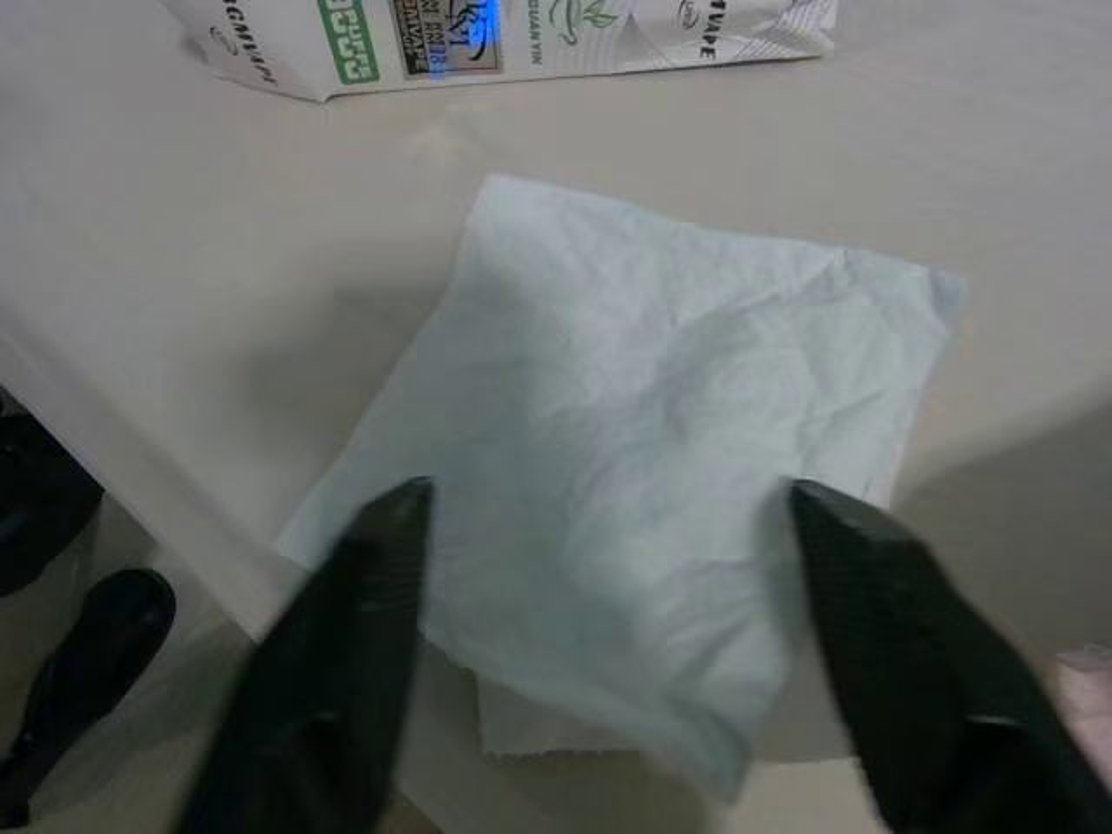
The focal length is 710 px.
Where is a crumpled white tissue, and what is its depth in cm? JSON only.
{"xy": [652, 476], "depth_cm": 12.1}
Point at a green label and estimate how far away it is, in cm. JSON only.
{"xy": [348, 40], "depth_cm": 16.9}
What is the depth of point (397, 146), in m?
0.175
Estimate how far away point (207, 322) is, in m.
0.159
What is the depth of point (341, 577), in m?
0.083
